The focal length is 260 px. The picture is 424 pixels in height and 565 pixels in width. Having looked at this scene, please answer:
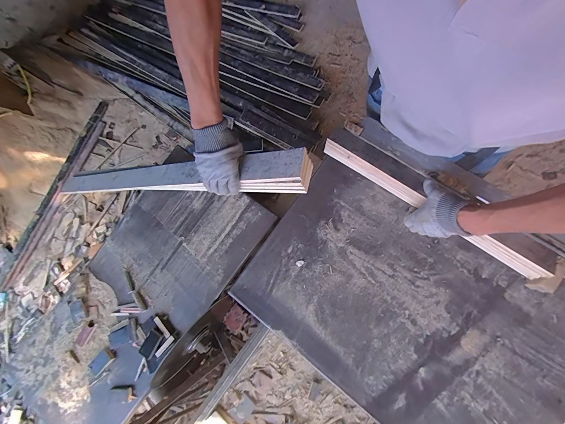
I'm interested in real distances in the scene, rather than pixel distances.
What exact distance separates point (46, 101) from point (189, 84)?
5.883ft

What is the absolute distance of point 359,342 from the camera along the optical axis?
0.62 meters

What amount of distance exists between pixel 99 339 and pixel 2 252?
1.67 metres

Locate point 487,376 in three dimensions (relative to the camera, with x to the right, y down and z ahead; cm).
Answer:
(44.3, 35.5, 57.0)

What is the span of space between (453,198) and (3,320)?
251.8 centimetres

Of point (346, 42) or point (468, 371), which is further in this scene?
point (346, 42)

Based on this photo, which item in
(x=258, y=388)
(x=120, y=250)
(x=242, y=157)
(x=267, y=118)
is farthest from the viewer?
(x=267, y=118)

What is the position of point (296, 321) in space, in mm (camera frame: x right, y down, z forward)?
(35, 269, 650)

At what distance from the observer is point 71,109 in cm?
177.8

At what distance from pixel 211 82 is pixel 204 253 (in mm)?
446

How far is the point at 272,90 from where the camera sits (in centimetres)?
159.1

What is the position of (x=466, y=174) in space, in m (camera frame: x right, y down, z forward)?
(0.401, -0.081, 0.576)

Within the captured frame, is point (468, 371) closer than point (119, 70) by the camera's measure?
Yes

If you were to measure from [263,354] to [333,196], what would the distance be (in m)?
0.46

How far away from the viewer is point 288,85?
159.3 cm

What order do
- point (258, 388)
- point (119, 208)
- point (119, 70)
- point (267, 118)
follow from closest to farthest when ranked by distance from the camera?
point (258, 388) < point (267, 118) < point (119, 208) < point (119, 70)

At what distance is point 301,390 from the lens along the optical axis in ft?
2.25

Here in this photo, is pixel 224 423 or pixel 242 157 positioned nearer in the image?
pixel 242 157

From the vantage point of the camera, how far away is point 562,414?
54.3 centimetres

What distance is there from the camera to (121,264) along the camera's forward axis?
775 mm

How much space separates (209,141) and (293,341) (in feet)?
1.63

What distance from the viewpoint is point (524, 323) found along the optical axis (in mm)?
575

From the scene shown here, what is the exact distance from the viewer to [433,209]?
529 millimetres
